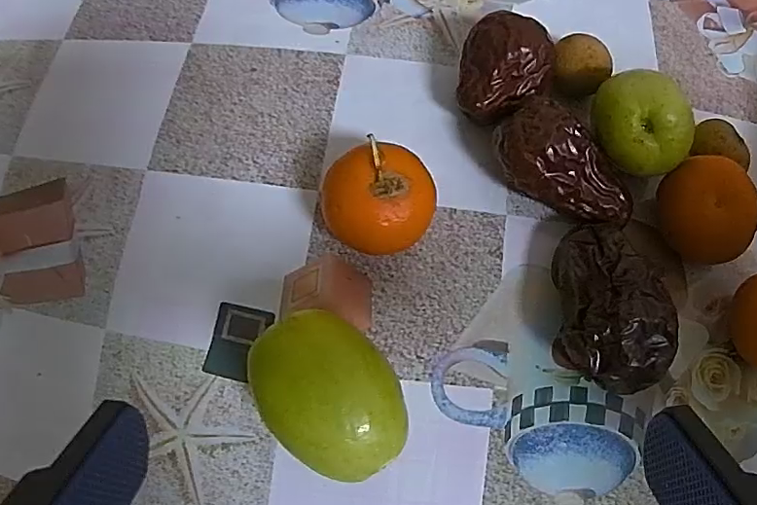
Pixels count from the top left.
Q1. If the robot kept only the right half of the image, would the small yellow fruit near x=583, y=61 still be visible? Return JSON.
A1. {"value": "yes"}

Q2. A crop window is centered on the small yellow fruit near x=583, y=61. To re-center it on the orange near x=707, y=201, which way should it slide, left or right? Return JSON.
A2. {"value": "right"}

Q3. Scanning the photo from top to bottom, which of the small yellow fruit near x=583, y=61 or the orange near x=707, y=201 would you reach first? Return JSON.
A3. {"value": "the small yellow fruit"}

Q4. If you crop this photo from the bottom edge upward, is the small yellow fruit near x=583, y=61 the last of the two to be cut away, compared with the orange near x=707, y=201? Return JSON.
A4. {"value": "yes"}

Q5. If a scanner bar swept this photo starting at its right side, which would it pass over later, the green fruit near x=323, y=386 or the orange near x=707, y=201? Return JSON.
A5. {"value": "the green fruit"}

